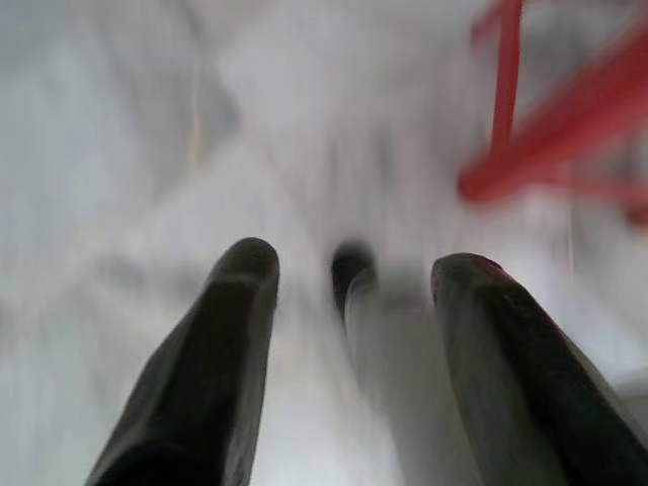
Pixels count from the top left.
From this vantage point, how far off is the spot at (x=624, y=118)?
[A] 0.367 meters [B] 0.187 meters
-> A
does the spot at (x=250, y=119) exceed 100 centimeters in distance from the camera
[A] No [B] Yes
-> A
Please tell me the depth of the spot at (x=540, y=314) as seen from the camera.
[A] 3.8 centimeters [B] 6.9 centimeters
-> B
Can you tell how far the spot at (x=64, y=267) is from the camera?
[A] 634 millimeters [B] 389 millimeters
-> A
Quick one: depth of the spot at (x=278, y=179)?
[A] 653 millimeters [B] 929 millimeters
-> A
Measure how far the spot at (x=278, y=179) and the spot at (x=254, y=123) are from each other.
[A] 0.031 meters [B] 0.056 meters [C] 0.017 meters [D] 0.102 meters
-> D
